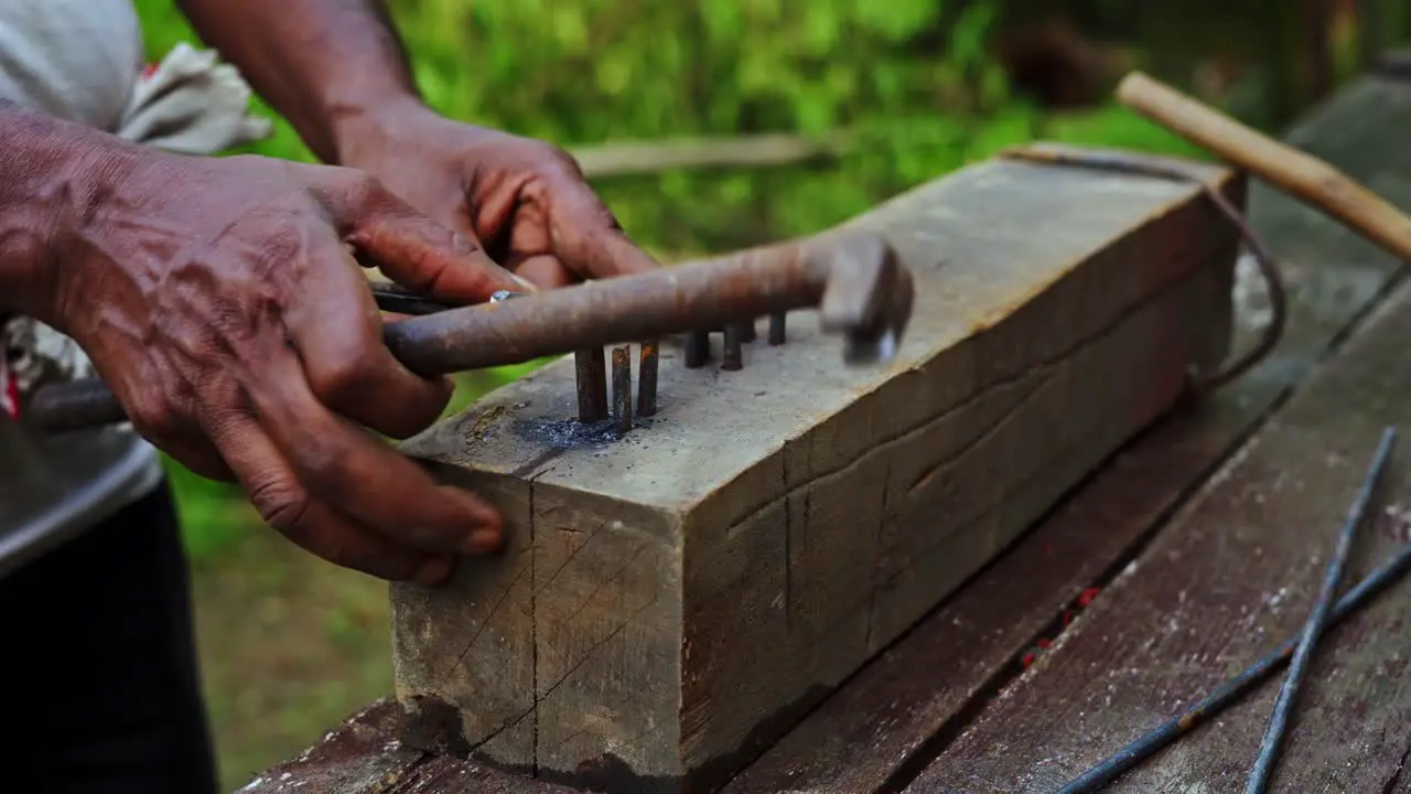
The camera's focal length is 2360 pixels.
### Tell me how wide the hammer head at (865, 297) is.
0.031 m

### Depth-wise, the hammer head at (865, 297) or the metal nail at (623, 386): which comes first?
the hammer head

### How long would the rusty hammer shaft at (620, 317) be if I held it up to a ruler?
0.305 m

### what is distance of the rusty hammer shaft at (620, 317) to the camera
0.814 m

